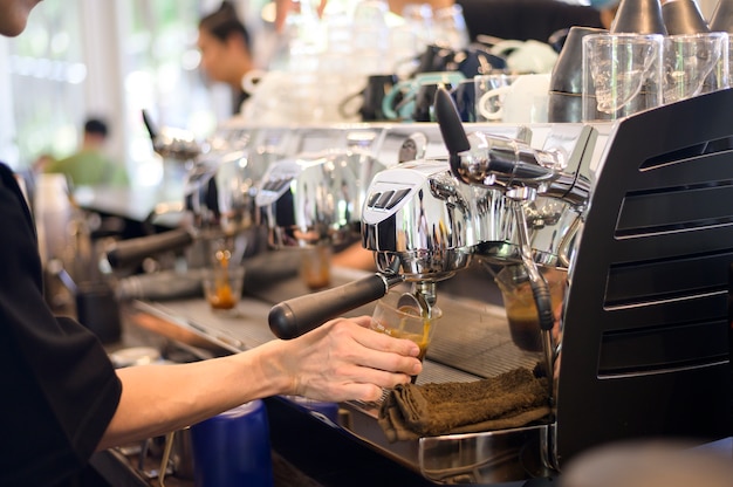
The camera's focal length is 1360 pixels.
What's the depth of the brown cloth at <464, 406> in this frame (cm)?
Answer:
143.1 cm.
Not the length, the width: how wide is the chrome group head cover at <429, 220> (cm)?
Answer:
13.3 cm.
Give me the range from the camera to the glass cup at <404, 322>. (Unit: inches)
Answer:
61.9 in.
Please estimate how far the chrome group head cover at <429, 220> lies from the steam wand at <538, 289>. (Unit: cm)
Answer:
15.4 cm.
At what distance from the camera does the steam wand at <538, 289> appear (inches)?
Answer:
55.4 in.
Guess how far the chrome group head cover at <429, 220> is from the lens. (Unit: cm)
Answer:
148.8 cm.
